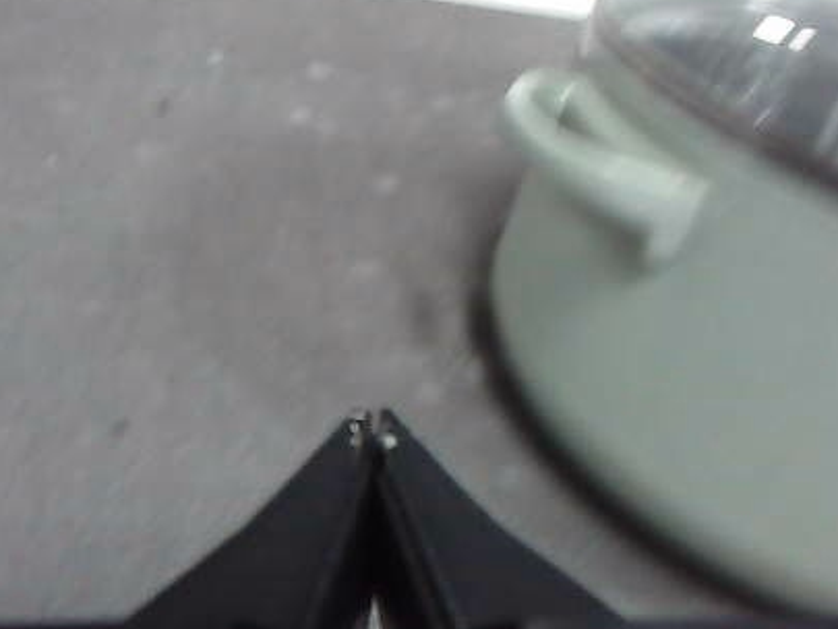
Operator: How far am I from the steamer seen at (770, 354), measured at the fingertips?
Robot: Close to 0.156 m.
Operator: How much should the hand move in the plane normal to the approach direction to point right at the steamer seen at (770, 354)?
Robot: Move the gripper 0.105 m right and 0.040 m down.
